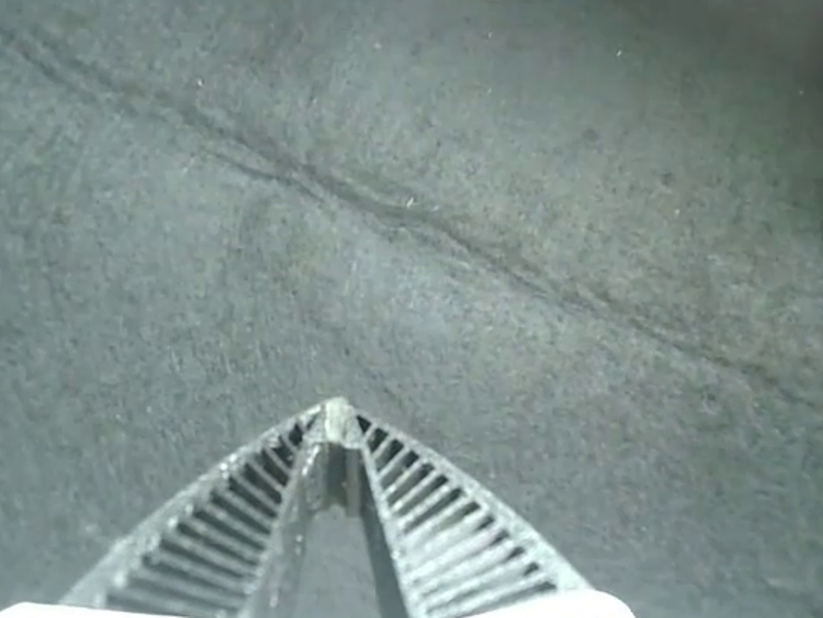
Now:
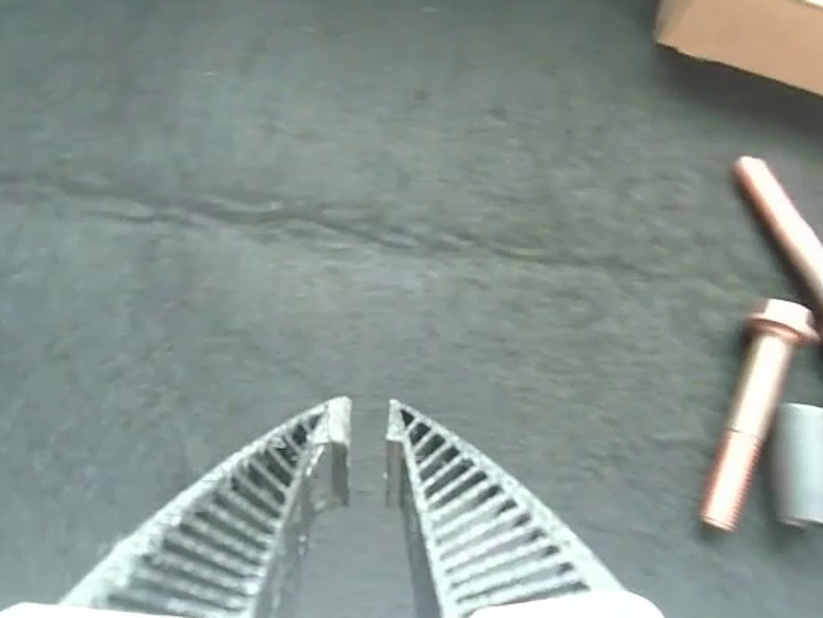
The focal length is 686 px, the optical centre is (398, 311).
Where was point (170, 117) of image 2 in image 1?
[318, 77]
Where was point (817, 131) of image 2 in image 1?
out of view
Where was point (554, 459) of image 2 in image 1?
[652, 577]
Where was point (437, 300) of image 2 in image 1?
[559, 357]
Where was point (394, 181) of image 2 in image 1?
[540, 214]
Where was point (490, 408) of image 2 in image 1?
[593, 496]
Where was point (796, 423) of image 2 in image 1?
out of view
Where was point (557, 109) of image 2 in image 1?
[728, 192]
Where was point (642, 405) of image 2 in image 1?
[759, 541]
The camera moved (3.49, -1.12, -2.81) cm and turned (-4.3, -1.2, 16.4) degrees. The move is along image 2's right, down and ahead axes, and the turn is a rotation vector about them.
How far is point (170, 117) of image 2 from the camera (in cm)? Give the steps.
Same point in image 1: (318, 77)
Lens distortion: small
Without the rotation = (318, 77) rotated by (4.3, 1.2, -16.4) degrees = (259, 51)
Shift in x = 259 − 170 = 89 px
Pixels from centre = 259 − 398 = -139 px
Depth = (focal length × move right − pixels from centre × move ahead) / shift = (686 × 3.49 − (-139) × (-2.81)) / 89 = (2394.14 − 390.59) / 89 = 2003.55 / 89 = 22.5 cm
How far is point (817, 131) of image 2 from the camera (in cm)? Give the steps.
Same point in image 1: out of view, so can't triangulate
Depth ≈ 23.8 cm
